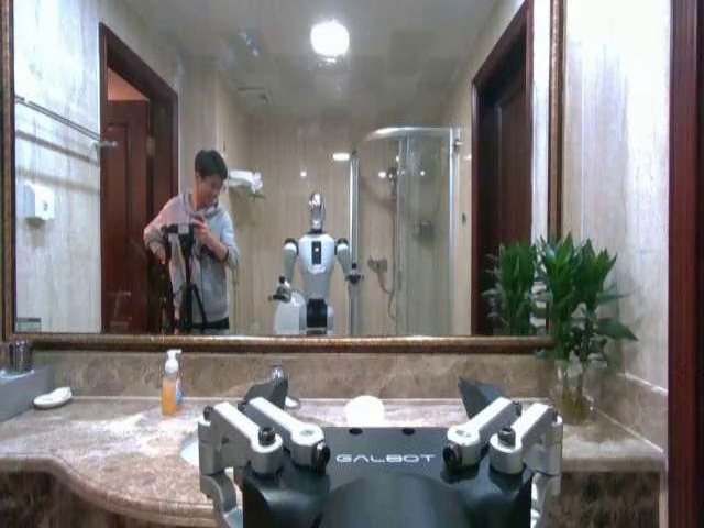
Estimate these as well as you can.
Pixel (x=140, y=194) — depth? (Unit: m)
2.119 m
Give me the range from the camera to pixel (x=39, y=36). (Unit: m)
1.334 m
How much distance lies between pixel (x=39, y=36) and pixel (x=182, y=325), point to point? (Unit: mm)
1073 mm
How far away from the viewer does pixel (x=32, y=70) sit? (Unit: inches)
51.4 in
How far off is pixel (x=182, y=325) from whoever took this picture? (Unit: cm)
188.2 cm
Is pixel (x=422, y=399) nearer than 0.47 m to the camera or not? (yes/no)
no
